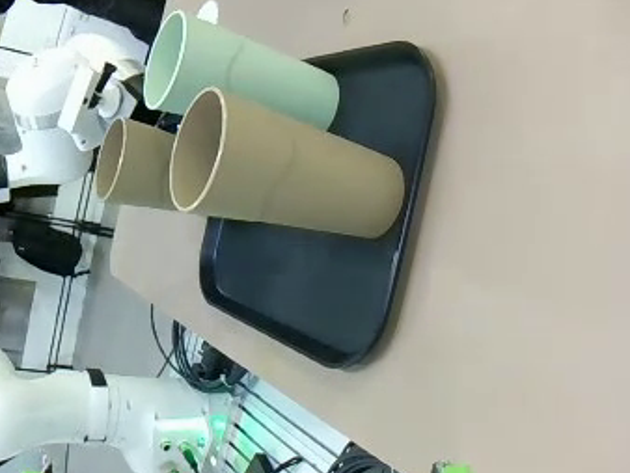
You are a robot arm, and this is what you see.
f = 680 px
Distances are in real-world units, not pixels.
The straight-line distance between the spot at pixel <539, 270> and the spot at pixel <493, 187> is 0.070 meters.
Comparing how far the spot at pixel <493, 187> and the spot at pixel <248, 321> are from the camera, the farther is the spot at pixel <248, 321>.
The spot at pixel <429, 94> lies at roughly 0.492 meters from the camera.
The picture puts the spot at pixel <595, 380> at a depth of 0.344 meters.
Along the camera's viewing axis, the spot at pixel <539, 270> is 0.395 meters out.
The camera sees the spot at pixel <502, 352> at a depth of 0.404 meters.
